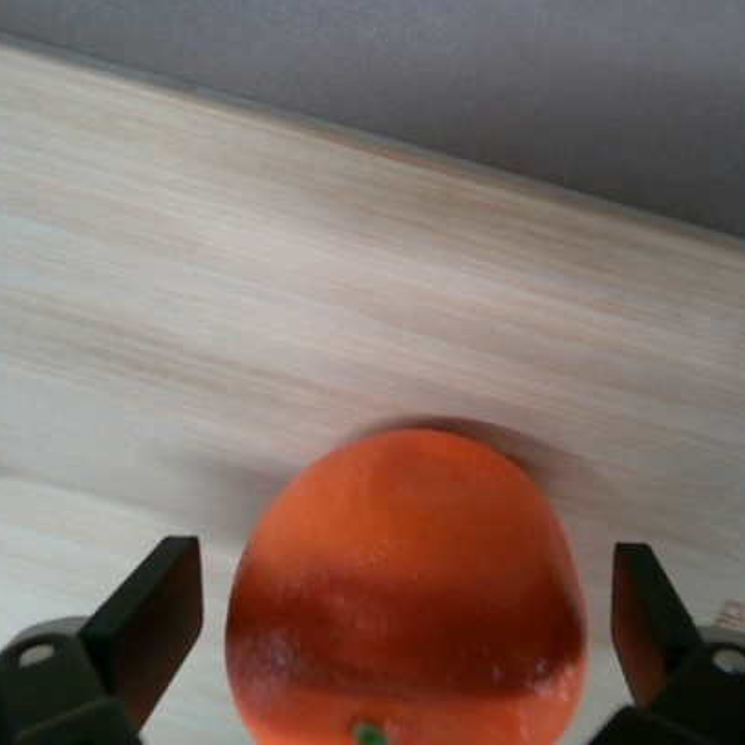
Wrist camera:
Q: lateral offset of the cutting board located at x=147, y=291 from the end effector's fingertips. Left: 5.9 centimetres.
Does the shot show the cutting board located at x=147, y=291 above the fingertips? Yes.
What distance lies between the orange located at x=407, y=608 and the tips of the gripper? Around 4.1 centimetres.
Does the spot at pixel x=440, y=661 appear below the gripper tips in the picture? Yes.
